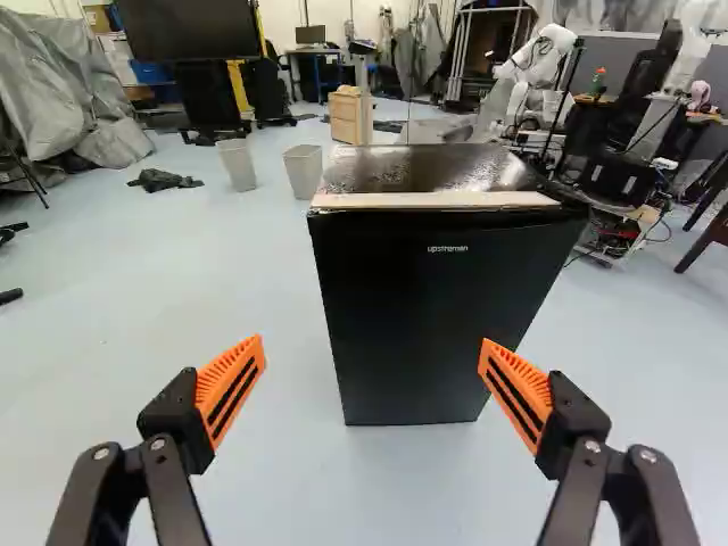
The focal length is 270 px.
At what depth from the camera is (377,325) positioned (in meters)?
0.601

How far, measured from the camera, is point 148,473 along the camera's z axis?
9.3cm

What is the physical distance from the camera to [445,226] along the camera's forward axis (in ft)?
1.468

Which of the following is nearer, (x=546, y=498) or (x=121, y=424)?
(x=546, y=498)

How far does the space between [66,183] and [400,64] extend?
282.22 inches

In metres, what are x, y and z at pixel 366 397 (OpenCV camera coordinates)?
(-0.027, 0.338, 0.805)

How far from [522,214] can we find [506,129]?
89.19 inches

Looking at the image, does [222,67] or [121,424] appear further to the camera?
[222,67]

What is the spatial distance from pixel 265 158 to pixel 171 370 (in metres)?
2.897

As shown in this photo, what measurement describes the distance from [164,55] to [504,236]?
431.6 centimetres

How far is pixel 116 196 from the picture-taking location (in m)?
2.481

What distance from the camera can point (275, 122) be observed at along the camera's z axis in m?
4.765

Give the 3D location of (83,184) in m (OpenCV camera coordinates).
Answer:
(-3.010, -1.019, 2.705)

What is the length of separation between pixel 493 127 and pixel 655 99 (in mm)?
1078

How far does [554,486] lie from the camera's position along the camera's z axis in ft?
2.582

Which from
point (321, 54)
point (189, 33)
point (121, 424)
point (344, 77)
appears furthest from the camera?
point (344, 77)

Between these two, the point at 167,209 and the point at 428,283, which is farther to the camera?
the point at 167,209

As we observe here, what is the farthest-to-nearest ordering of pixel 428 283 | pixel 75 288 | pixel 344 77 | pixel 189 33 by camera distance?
1. pixel 344 77
2. pixel 189 33
3. pixel 75 288
4. pixel 428 283

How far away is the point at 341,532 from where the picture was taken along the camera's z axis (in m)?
0.708

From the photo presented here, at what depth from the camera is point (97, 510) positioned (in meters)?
0.082

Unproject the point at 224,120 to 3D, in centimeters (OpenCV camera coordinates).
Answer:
(-212.3, -230.0, 377.3)

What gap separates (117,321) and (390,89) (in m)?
8.164

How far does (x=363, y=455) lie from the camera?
84.9cm
